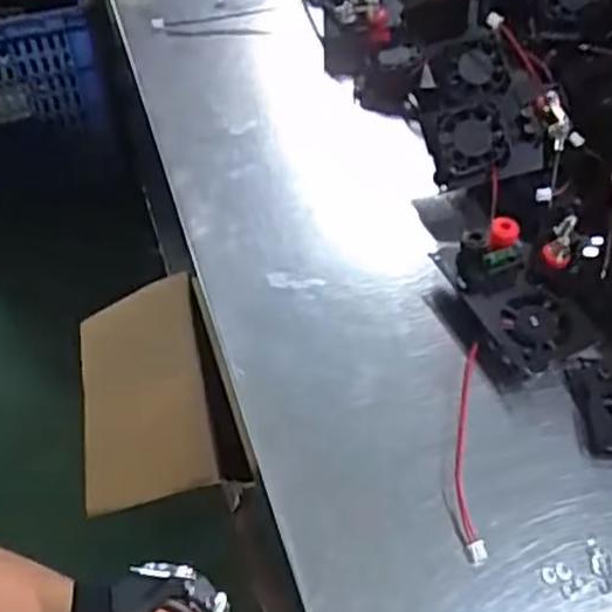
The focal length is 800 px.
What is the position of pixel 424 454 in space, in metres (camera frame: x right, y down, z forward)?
(0.059, 0.074, 0.395)

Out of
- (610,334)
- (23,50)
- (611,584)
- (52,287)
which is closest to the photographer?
(611,584)

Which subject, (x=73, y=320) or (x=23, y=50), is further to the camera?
(x=73, y=320)

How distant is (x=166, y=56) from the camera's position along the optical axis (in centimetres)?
60.0

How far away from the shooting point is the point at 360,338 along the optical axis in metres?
0.441

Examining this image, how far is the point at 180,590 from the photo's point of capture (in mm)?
312

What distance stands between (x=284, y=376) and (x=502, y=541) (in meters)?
0.140

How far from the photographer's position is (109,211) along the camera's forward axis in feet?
5.140

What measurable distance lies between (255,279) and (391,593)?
19.5 centimetres

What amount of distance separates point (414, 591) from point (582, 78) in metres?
0.323

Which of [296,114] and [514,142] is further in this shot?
[296,114]

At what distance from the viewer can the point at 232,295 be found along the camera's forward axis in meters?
0.463

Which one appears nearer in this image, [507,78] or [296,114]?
[507,78]

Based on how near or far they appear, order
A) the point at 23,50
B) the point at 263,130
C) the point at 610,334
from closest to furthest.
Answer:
the point at 610,334, the point at 263,130, the point at 23,50

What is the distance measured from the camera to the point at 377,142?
57.2 cm

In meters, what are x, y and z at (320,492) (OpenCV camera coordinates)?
(0.007, 0.092, 0.391)

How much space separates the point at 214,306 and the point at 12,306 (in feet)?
4.370

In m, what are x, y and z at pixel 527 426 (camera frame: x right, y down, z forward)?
(0.113, 0.062, 0.404)

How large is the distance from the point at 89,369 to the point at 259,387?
0.646m

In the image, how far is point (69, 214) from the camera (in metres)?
1.598

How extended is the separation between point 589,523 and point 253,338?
0.198 metres

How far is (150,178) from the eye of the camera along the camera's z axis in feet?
4.908

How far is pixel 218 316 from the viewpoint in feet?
1.503
